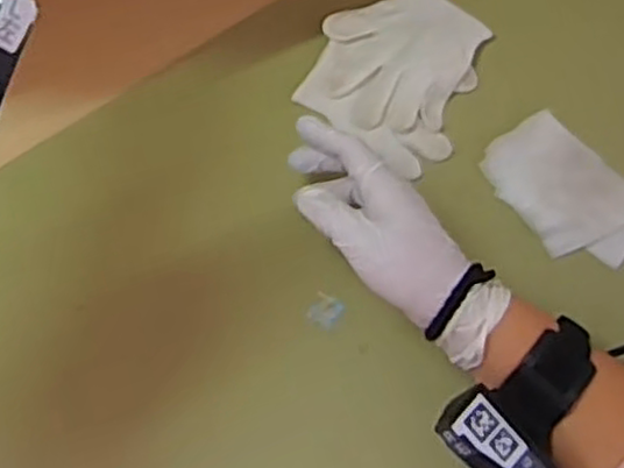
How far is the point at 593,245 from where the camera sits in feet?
1.79

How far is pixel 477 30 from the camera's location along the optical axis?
1.936 feet

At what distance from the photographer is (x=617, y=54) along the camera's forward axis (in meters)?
0.64

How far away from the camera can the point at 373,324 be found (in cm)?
53.9

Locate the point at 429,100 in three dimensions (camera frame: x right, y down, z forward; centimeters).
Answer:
(8.8, -9.9, 57.9)

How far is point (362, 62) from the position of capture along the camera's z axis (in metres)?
0.59

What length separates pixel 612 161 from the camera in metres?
0.68

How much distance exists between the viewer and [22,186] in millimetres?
637

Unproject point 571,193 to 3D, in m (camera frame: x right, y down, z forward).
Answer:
(0.183, -0.029, 0.547)

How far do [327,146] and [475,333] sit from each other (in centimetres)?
15.0

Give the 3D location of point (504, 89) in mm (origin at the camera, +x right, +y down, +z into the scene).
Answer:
(177, -133, 705)

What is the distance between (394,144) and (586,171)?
138 millimetres

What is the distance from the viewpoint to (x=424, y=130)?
0.57 metres

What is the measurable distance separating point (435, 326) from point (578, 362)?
0.08m

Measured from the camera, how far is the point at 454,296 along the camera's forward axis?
1.494 ft
